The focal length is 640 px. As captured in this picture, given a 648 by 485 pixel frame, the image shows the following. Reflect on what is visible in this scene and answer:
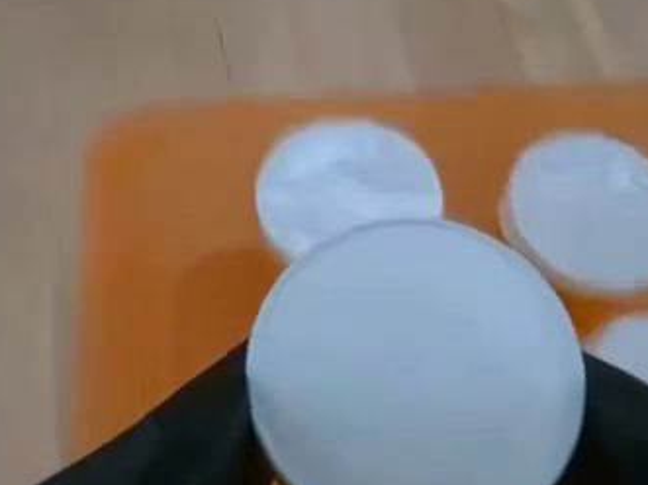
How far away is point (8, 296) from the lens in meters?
0.205

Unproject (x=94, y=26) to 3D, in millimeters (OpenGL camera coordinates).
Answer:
(-91, 87, -260)

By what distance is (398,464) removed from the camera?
0.084 meters

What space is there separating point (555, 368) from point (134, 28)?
23.0cm

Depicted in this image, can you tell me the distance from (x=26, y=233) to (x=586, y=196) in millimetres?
176

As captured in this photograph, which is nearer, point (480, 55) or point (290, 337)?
point (290, 337)

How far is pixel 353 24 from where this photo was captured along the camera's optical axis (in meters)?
0.275

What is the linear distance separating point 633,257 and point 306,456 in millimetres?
113

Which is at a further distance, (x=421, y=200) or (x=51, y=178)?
(x=51, y=178)

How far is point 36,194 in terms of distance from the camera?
223 millimetres

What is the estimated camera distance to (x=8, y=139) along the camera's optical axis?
0.232 meters

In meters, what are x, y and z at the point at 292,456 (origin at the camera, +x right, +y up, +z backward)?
(-0.004, -0.029, -0.084)

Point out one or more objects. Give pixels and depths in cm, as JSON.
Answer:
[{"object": "white cap", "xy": [416, 378], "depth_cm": 8.9}]

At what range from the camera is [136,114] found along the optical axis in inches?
9.51

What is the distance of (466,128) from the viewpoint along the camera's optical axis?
218 millimetres

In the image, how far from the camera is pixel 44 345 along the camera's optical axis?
7.81 inches

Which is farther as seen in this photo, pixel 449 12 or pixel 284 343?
pixel 449 12

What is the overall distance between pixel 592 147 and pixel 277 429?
134 mm
